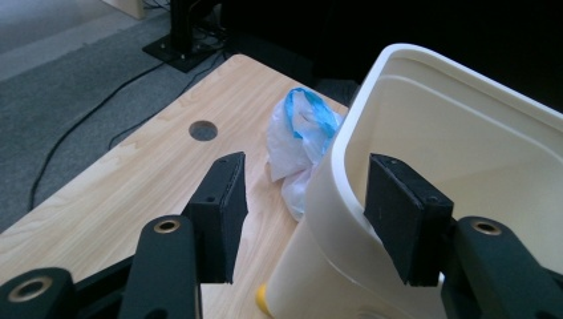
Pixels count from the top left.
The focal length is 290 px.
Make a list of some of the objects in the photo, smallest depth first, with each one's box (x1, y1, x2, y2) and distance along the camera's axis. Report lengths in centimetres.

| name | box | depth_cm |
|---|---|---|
| black metal stand | [0, 153, 247, 319] | 7.1 |
| white plastic bin | [259, 44, 563, 319] | 23.2 |
| yellow object | [256, 284, 272, 318] | 35.5 |
| white plastic bag | [267, 88, 343, 221] | 39.9 |
| black cable | [28, 62, 166, 211] | 99.2 |
| black metal stand | [142, 0, 216, 73] | 162.0 |

